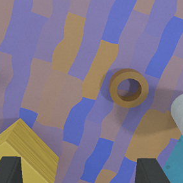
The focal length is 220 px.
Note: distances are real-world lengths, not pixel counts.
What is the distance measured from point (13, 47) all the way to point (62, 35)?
0.069 metres

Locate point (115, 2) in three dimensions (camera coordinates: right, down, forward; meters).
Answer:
(0.029, -0.111, 0.275)

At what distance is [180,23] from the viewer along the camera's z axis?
0.286 meters

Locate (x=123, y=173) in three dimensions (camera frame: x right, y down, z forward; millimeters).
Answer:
(49, 130, 360)

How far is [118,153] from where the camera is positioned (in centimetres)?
34.8

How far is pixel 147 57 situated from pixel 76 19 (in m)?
0.107

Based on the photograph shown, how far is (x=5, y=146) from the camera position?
0.873 feet

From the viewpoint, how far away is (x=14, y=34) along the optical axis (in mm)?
285

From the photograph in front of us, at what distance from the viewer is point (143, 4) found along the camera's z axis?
27.7 centimetres

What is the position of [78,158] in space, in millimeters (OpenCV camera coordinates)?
(-21, 105, 350)

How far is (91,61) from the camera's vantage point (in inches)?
11.79

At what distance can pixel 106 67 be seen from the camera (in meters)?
0.303

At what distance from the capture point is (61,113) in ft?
1.063

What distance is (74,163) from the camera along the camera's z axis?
353 mm
